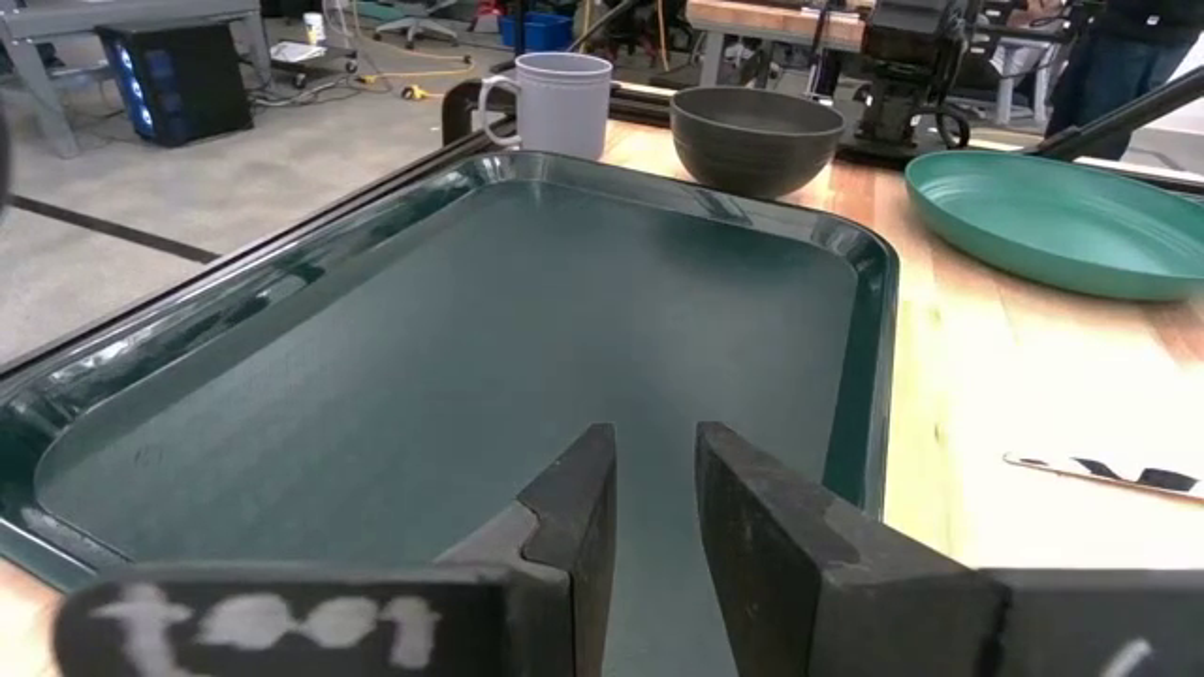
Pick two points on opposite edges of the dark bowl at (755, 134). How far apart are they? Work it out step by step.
Real span ≈ 13.4 cm
Edge pixels: (674, 135), (833, 150)
Span in the image = √((833 − 674)² + (150 − 135)²) = 160 px
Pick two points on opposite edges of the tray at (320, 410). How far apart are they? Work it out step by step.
Real span ≈ 36.5 cm
Edge pixels: (95, 338), (883, 461)
Span in the image = √((883 − 95)² + (461 − 338)²) = 798 px
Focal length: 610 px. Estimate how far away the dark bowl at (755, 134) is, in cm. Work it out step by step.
Depth = focal length × real span ÷ span in the image = 610 × 13.4 ÷ 160 = 51.1 cm
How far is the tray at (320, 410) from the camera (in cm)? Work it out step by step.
Depth = focal length × real span ÷ span in the image = 610 × 36.5 ÷ 798 = 27.9 cm
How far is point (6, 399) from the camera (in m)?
0.250
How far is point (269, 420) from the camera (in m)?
0.276
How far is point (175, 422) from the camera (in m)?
0.270
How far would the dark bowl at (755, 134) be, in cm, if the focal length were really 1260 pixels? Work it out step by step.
Depth = focal length × real span ÷ span in the image = 1260 × 13.4 ÷ 160 = 105.5 cm
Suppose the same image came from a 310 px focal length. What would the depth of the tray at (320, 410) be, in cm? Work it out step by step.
Depth = focal length × real span ÷ span in the image = 310 × 36.5 ÷ 798 = 14.2 cm
